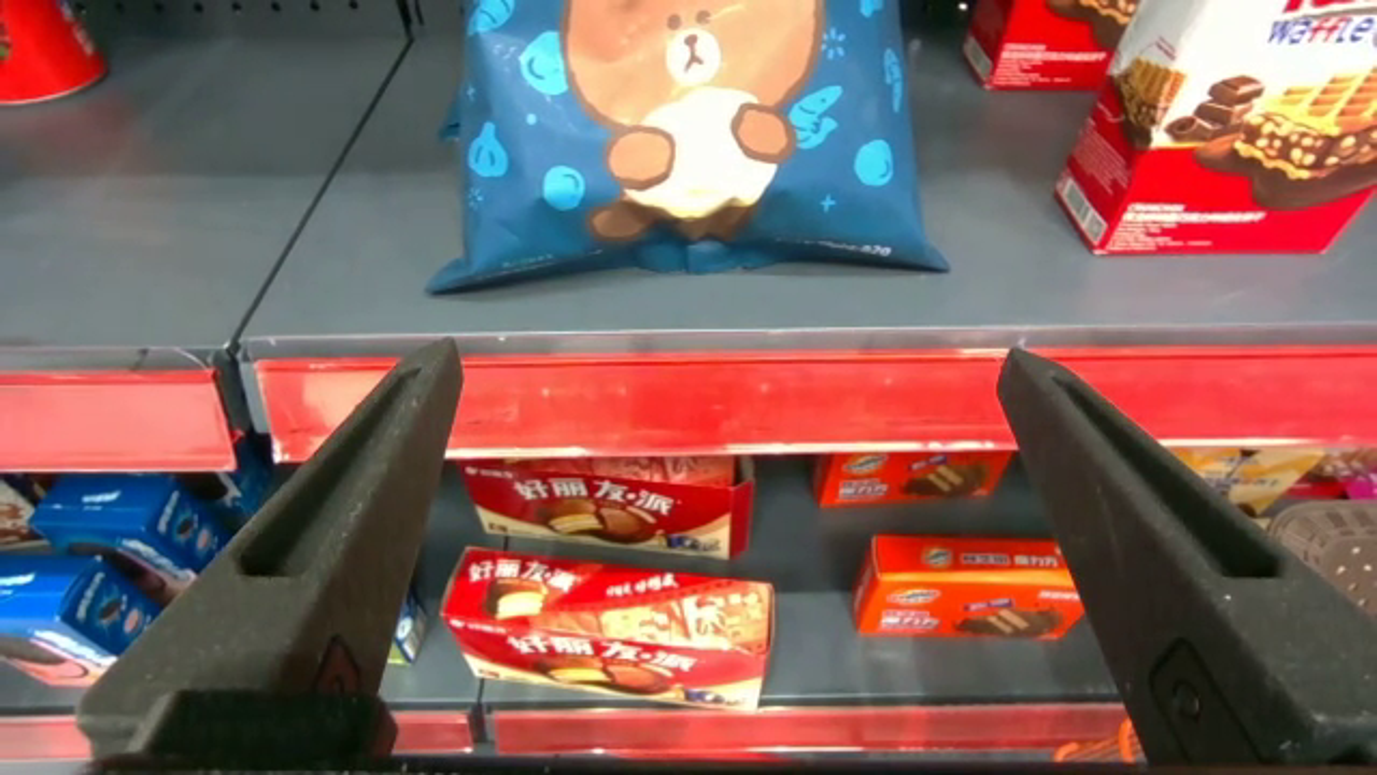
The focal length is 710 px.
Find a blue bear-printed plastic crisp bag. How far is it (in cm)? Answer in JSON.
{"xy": [680, 128], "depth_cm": 23.4}
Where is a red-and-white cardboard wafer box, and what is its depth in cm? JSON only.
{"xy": [637, 633], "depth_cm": 49.8}
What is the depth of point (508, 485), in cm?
62.0
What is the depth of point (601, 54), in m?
0.232
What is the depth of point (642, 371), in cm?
26.4
